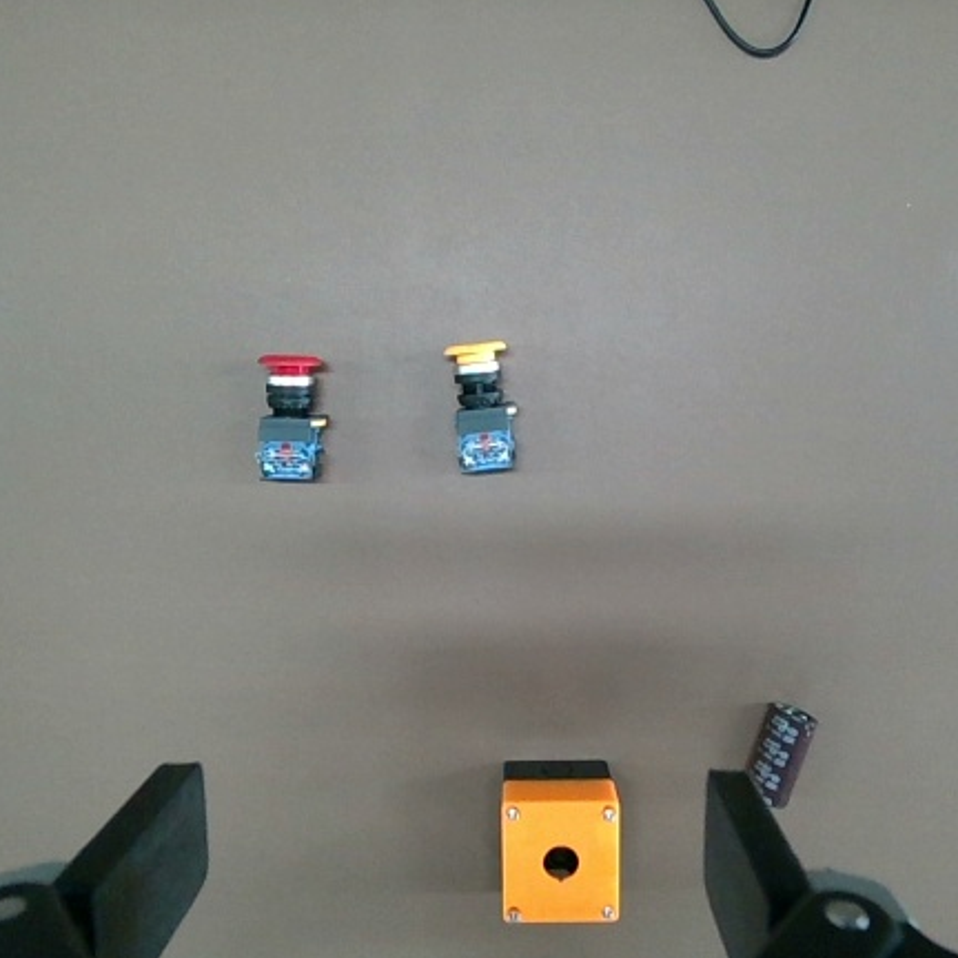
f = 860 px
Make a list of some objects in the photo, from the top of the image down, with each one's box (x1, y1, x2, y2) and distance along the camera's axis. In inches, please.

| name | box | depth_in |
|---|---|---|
| black cylindrical capacitor | [747, 703, 818, 807] | 22.0 |
| yellow push button switch | [501, 761, 621, 923] | 20.4 |

